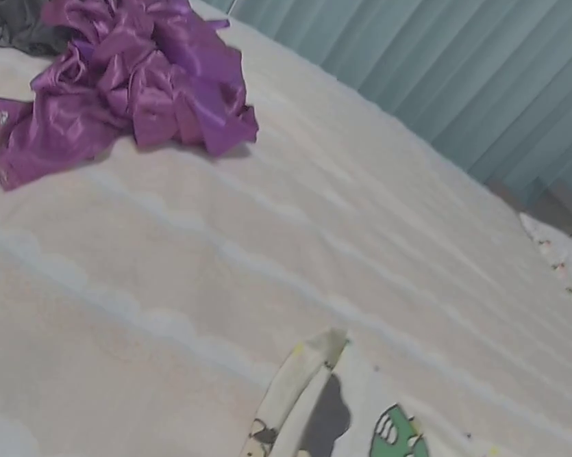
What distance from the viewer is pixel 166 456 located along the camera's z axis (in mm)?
109

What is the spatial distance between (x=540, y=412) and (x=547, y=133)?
1.520 metres

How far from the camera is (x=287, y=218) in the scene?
11.12 inches

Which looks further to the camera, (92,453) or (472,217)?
(472,217)

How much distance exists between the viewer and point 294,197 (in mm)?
317

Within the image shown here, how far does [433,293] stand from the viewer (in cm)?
31.1

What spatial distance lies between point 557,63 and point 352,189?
1.423 meters

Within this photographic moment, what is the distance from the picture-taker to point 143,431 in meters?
0.113

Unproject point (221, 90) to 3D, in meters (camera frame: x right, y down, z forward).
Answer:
(-0.060, -0.128, 0.331)

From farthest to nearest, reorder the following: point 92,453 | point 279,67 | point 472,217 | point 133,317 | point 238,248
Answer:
point 279,67 → point 472,217 → point 238,248 → point 133,317 → point 92,453

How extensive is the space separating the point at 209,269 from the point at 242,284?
0.067 ft

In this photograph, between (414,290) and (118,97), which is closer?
(118,97)

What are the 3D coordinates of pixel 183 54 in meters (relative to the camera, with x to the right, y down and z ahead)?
(-0.090, -0.154, 0.307)

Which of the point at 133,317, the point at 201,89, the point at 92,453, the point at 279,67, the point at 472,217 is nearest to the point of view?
the point at 92,453

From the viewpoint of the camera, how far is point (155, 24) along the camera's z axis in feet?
0.964

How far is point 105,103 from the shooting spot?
0.832 feet

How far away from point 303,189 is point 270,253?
116mm

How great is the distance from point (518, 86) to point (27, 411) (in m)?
1.677

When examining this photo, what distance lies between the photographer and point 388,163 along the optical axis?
1.964ft

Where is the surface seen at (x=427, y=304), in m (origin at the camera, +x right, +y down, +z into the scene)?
(0.122, 0.063, 0.288)

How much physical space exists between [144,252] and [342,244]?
6.37 inches

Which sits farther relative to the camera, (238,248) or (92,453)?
(238,248)

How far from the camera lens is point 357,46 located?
1303mm
